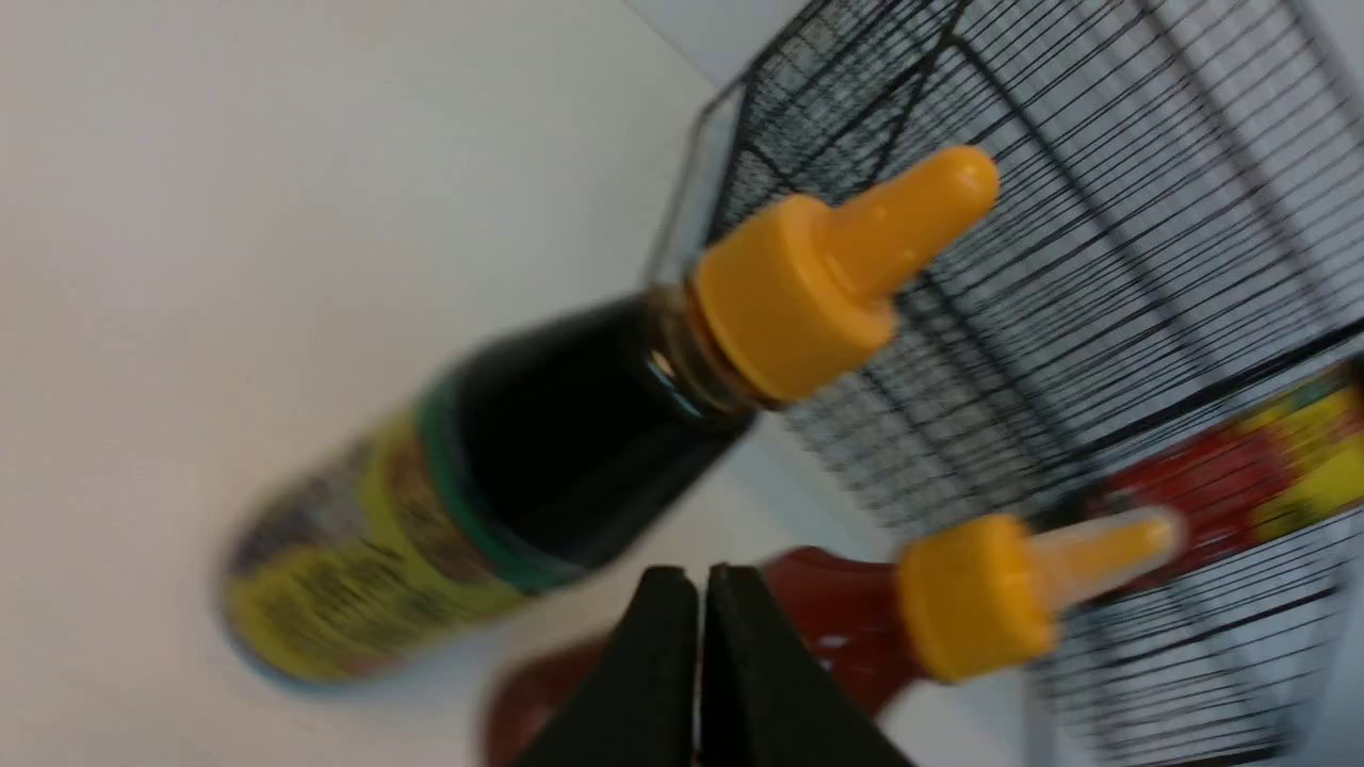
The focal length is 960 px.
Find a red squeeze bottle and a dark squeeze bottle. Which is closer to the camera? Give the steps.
Red squeeze bottle: pixel (940, 616), depth ≈ 19.1 cm
Dark squeeze bottle: pixel (518, 475), depth ≈ 16.0 cm
Depths: 16.0 < 19.1
Answer: dark squeeze bottle
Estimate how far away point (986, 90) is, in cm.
52.1
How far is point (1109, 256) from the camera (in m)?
0.574
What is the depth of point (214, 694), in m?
0.207
